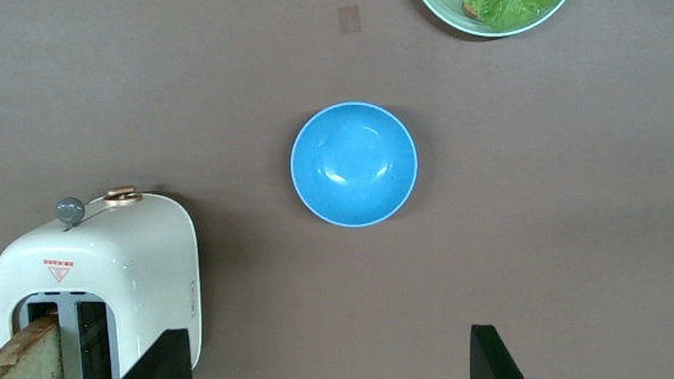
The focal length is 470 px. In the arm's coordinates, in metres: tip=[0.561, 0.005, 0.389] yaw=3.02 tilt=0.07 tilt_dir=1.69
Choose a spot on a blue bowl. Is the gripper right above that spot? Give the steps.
Blue bowl: pixel (354, 163)
Spot straight below the gripper: (348, 159)
Offset right in the picture ≈ 0.008 m
Offset up in the picture ≈ -0.005 m
Picture right, in the arm's axes = (cos(yaw), sin(yaw)) = (cos(3.02), sin(3.02)) = (-0.993, 0.121)
Picture up, in the arm's axes = (-sin(yaw), cos(yaw)) = (-0.121, -0.993)
Move = offset right × picture right + offset up × picture up = 0.008 × (-0.993, 0.121) + (-0.005) × (-0.121, -0.993) = (-0.007, 0.006) m
Goal = tip + move = (0.561, 0.005) + (-0.007, 0.006) = (0.554, 0.011) m
Length of the move = √((-0.007)² + 0.006²) = 0.009 m
Lined up (within 0.02 m)? 0.009 < 0.02, so yes
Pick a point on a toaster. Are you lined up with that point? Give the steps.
Toaster: pixel (112, 267)
Spot straight below the gripper: (348, 159)
Offset right in the picture ≈ -0.203 m
Offset up in the picture ≈ -0.067 m
Picture right, in the arm's axes = (cos(yaw), sin(yaw)) = (cos(3.02), sin(3.02)) = (-0.993, 0.121)
Picture up, in the arm's axes = (-sin(yaw), cos(yaw)) = (-0.121, -0.993)
Move = offset right × picture right + offset up × picture up = -0.203 × (-0.993, 0.121) + (-0.067) × (-0.121, -0.993) = (0.210, 0.042) m
Goal = tip + move = (0.561, 0.005) + (0.210, 0.042) = (0.771, 0.047) m
Length of the move = √(0.210² + 0.042²) = 0.214 m
Lined up (within 0.02 m)? 0.214 ≥ 0.02, so no
